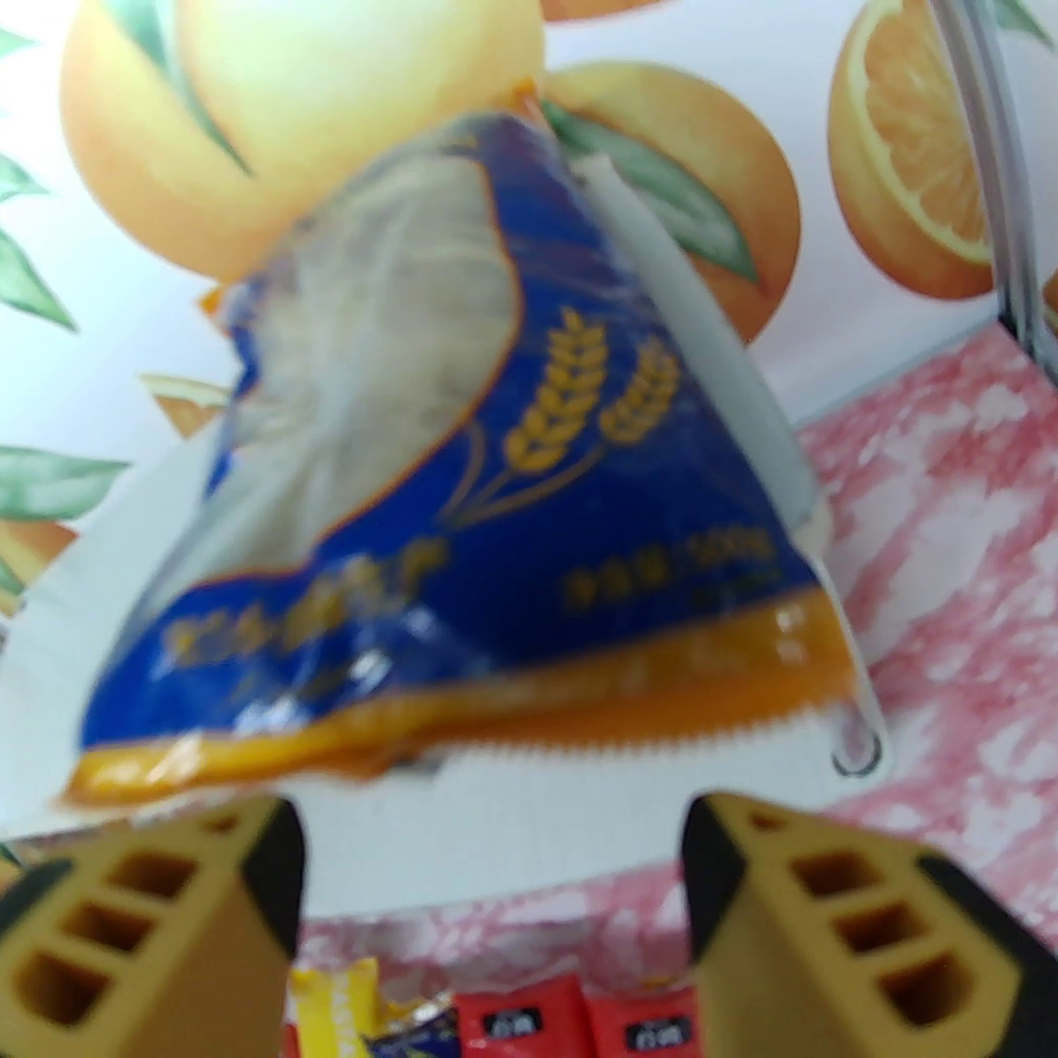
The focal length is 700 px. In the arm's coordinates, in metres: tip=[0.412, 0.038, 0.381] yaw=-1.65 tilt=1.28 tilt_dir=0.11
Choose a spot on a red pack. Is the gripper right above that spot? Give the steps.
Red pack: pixel (540, 1019)
Where the gripper would land: (837, 923)
Error right in the image ≈ -0.176 m
Error up in the image ≈ -0.034 m
Image right, in the arm's axes = (cos(yaw), sin(yaw)) = (cos(-1.65), sin(-1.65)) = (-0.079, -0.997)
Image up, in the arm's axes = (-sin(yaw), cos(yaw)) = (0.997, -0.079)
Move = error right × image right + error up × image up = -0.176 × (-0.079, -0.997) + (-0.034) × (0.997, -0.079) = (-0.020, 0.178) m
Goal = tip + move = (0.412, 0.038) + (-0.020, 0.178) = (0.392, 0.216) m
Length of the move = √((-0.020)² + 0.178²) = 0.179 m
Lined up (within 0.02 m)? 0.179 ≥ 0.02, so no
